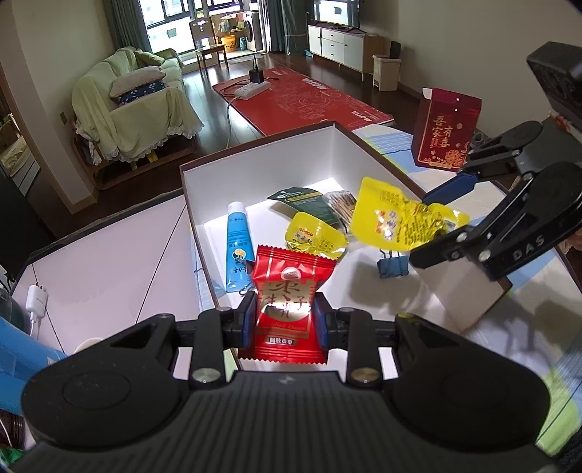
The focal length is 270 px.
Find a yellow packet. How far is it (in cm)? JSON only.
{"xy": [308, 234], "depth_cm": 35.7}
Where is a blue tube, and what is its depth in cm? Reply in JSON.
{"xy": [239, 245], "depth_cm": 37.2}
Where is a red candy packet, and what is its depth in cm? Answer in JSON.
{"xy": [287, 278], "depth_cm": 16.2}
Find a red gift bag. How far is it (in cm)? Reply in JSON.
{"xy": [447, 119], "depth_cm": 39.7}
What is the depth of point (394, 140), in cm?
55.8
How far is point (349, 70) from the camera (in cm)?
298.8
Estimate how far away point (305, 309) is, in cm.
14.8
